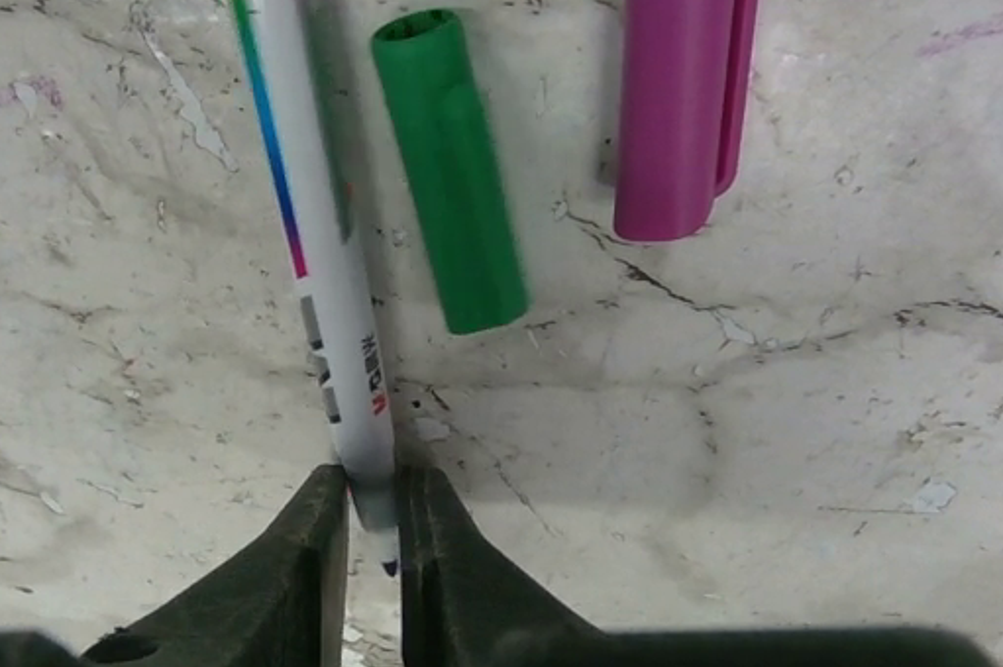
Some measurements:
Cutting a strip off one side of this photo to lose the magenta cap at [689, 130] but keep the green cap at [419, 46], which side should I cut, left or right?
A. left B. right
Answer:
B. right
An arrow drawn on the photo from the green cap at [419, 46] to the magenta cap at [689, 130] points which way horizontally, left or right?
A. left B. right
Answer:
B. right
